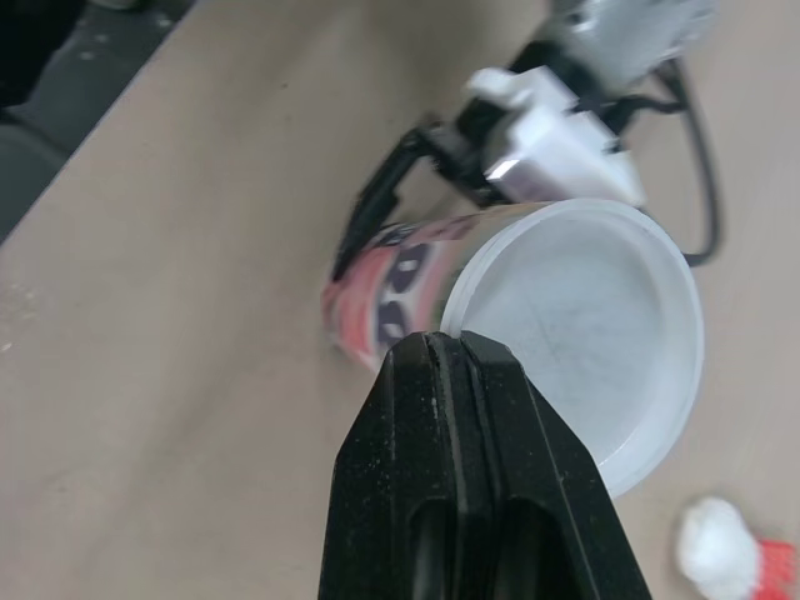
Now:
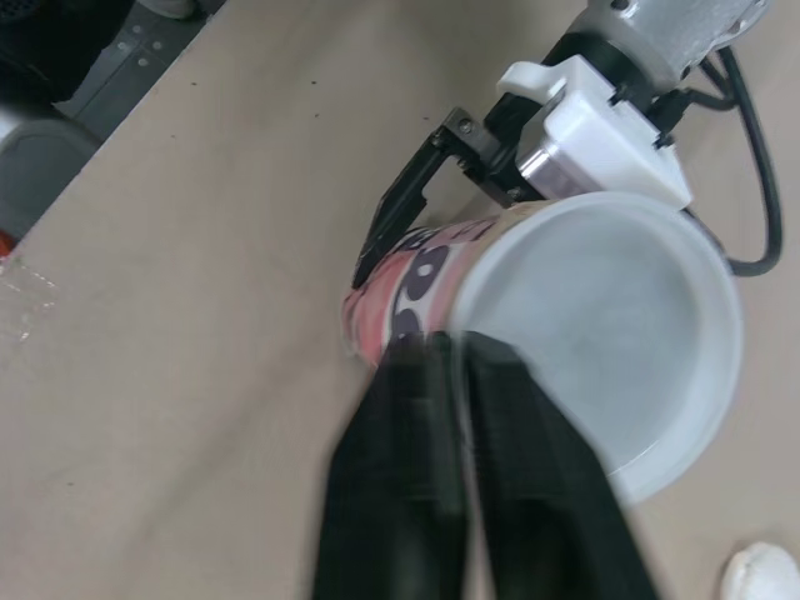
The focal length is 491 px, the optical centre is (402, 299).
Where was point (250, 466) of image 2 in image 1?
[240, 460]
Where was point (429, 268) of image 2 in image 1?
[411, 263]
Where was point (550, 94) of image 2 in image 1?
[516, 101]
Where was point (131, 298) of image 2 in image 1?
[114, 303]
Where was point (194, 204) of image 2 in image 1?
[172, 208]
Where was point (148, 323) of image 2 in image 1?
[132, 326]
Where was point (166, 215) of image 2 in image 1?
[145, 220]
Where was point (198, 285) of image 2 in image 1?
[180, 288]
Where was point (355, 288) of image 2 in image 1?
[334, 281]
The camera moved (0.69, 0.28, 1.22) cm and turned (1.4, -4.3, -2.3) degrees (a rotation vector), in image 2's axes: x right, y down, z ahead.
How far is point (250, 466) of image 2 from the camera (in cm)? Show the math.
Match in image 1: (240, 460)
Lens distortion: small
Corrected for the turn = (240, 460) rotated by (-1.4, 4.3, 2.3) degrees = (272, 464)
Shift in x = 272 - 250 = 22 px
Pixels from centre = 272 - 402 = -130 px
Depth = (focal length × move right - pixels from centre × move ahead) / shift = (491 × 0.69 - (-130) × 1.22) / 22 = (338.79 - (-158.6)) / 22 = 497.39 / 22 = 22.6 cm
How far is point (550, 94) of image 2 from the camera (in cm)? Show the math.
Match in image 1: (516, 101)
Lens distortion: small
Corrected for the turn = (516, 101) rotated by (-1.4, 4.3, 2.3) degrees = (562, 116)
Shift in y = 116 - 94 = 22 px
Pixels from centre = 116 - 299 = -183 px
Depth = (focal length × move down - pixels from centre × move ahead) / shift = (491 × 0.28 - (-183) × 1.22) / 22 = (137.48 - (-223.26)) / 22 = 360.74 / 22 = 16.4 cm
